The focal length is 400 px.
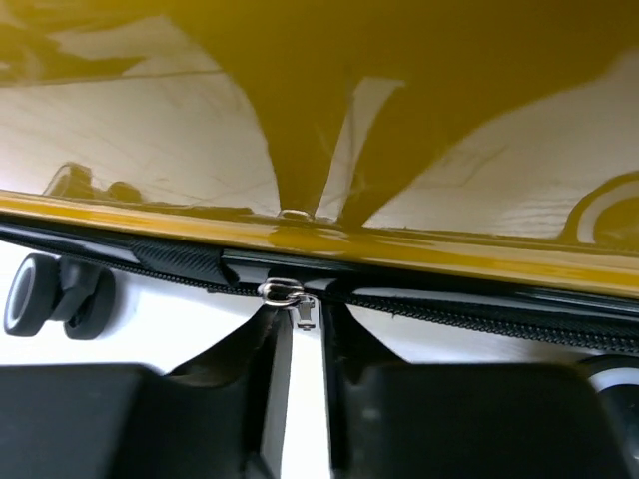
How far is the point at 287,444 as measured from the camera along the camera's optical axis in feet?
0.751

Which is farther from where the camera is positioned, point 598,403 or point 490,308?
point 490,308

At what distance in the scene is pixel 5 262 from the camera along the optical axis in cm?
33.8

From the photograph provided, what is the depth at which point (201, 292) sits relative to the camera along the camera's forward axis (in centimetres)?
27.1

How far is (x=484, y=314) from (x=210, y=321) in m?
0.206

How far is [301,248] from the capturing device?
0.101 meters

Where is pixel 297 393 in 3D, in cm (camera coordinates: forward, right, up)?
(23.4, -1.5, -9.0)

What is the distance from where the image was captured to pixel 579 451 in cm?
2.9

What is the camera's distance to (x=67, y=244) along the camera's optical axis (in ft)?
0.431

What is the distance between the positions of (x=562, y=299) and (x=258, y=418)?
7.0 centimetres

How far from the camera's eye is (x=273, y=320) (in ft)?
0.343

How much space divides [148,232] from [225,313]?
157 millimetres

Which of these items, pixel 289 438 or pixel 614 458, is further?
pixel 289 438

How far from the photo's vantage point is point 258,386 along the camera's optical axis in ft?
0.224

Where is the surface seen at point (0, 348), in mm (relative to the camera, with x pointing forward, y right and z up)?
(318, -262, -87)

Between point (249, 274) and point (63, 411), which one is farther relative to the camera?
point (249, 274)

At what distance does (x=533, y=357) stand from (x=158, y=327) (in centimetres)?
23.5
